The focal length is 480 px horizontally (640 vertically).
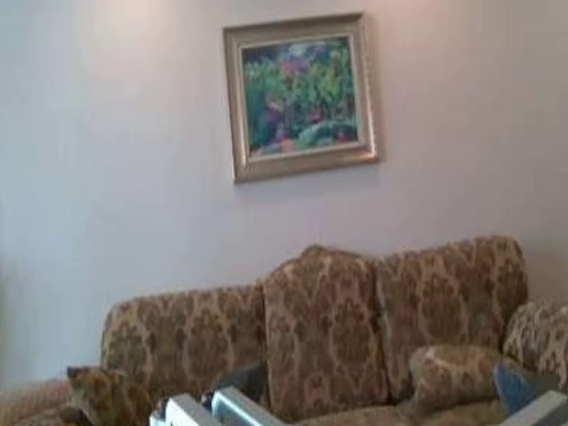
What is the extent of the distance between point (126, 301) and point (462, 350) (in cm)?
153.1

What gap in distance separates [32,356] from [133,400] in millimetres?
950

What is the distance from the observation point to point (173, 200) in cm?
260.5

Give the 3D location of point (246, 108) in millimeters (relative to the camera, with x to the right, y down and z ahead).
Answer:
(-195, -424, 2634)

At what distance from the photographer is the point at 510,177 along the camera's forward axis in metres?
2.467

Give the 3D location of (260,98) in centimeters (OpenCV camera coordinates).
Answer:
(-11.7, -46.8, 263.7)

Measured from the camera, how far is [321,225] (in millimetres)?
2533

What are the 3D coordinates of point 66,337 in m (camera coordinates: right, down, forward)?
(-1.076, 0.471, 2.550)

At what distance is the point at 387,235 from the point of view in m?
2.493

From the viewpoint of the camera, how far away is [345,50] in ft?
8.676

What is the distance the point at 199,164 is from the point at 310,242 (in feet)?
2.195

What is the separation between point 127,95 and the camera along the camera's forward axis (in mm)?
2693

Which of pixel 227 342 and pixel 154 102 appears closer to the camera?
pixel 227 342

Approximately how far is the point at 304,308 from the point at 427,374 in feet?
2.192

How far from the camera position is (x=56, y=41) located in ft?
9.031

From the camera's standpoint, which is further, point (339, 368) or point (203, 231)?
point (203, 231)

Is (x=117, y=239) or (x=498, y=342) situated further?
(x=117, y=239)

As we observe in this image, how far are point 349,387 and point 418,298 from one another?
0.445m

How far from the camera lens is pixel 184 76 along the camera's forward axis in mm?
2689

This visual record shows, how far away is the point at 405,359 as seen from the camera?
2.085m

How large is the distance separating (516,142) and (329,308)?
1274 mm
